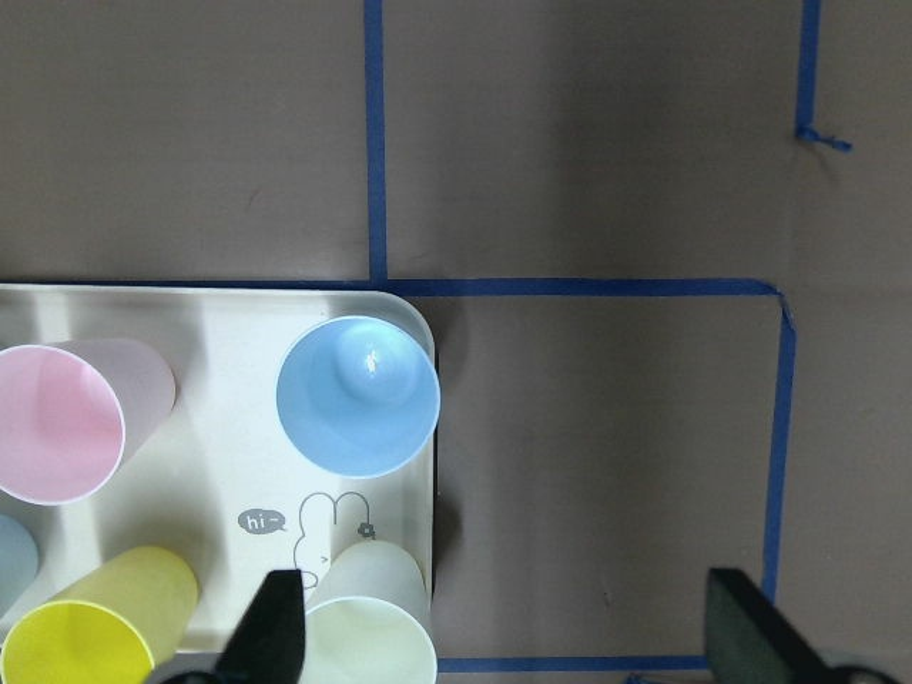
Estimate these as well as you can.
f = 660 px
one word, left or right: which side of the tray at (220, 490) is the cup on in the picture?
Answer:
left
Moving forward 9cm, would the gripper's fingertips stop short of the cup?
Answer:
yes
